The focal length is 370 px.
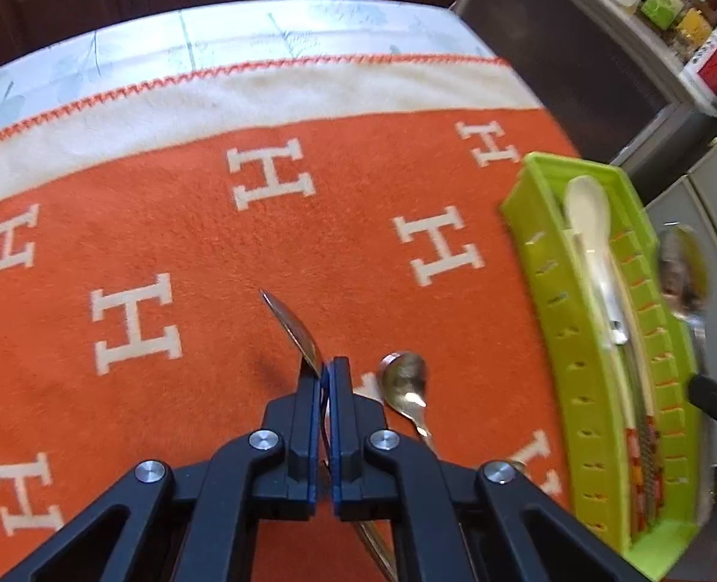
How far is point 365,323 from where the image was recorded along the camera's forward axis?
0.624 ft

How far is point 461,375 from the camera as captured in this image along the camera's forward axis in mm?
193

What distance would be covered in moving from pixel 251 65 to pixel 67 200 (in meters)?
0.17

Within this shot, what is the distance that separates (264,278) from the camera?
185mm

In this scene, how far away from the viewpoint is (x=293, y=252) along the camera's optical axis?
0.637 feet

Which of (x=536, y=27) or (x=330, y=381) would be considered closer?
(x=330, y=381)

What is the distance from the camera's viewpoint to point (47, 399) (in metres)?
0.13

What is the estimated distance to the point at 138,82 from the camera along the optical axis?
0.708 ft

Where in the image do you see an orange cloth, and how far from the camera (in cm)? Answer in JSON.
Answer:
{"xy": [192, 261], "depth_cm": 17.9}

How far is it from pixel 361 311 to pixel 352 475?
12.0cm

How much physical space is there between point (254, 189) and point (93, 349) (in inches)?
4.99

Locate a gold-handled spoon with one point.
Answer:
(297, 330)

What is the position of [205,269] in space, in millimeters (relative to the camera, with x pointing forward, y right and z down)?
(179, -78, -11)

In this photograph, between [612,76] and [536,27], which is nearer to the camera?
[612,76]

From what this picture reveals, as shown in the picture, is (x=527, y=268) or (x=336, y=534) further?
(x=527, y=268)

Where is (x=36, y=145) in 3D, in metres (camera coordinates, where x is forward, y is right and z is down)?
(0.174, -0.230, -0.102)

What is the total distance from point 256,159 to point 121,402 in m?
0.16

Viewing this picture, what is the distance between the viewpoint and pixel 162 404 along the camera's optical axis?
0.494 ft

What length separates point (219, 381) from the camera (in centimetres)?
16.2
